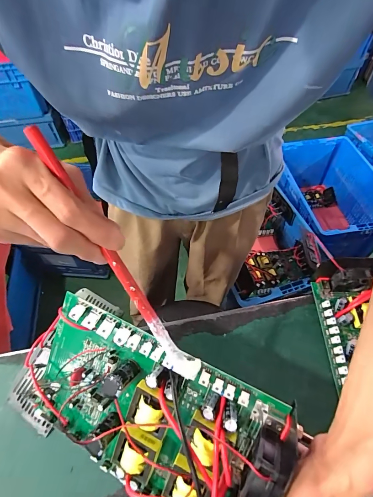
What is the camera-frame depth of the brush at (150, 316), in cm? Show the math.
Edges: (24, 131), (194, 379)
Real size parallel to the image plane ≈ 25.9 cm
Apparent size = sqrt((194 - 24)^2 + (379 - 131)^2) = 301 px
Focal length ≈ 280 px
Depth = focal length * real size / apparent size = 280 * 25.9 / 301 = 24.1 cm
